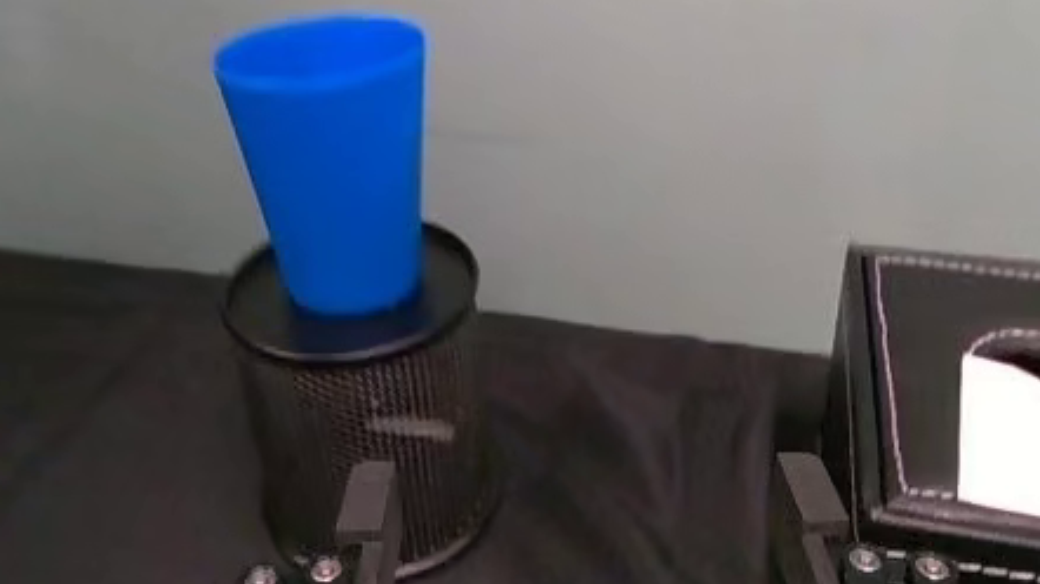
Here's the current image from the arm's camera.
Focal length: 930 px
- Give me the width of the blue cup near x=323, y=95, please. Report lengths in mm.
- 50 millimetres
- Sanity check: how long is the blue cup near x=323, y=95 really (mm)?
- 95 millimetres
